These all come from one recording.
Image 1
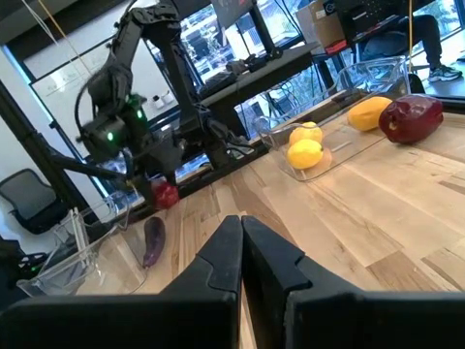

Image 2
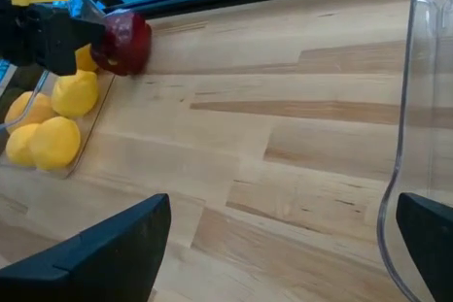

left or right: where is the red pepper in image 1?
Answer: right
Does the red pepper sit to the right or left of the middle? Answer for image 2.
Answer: left
